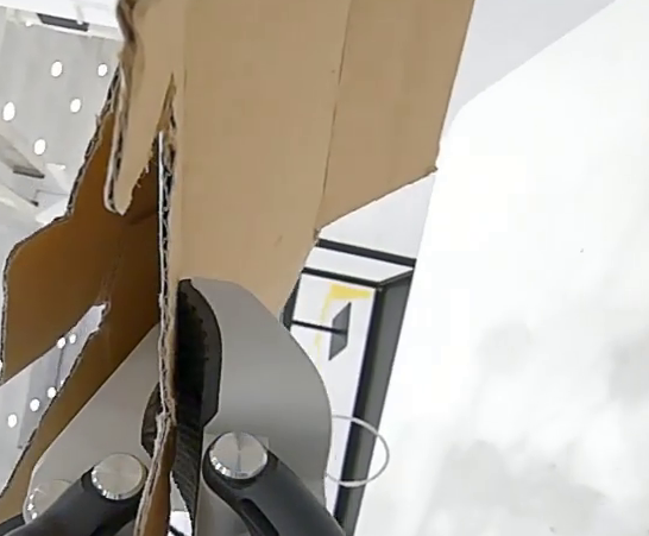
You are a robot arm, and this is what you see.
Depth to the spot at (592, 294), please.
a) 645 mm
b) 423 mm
b
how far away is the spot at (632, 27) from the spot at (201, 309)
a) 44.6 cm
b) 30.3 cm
a
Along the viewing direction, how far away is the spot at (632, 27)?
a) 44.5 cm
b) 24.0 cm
a
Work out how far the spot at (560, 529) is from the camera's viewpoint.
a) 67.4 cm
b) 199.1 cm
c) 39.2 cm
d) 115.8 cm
c
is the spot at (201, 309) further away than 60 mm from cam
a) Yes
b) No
a
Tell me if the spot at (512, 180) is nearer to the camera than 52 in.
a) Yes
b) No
a
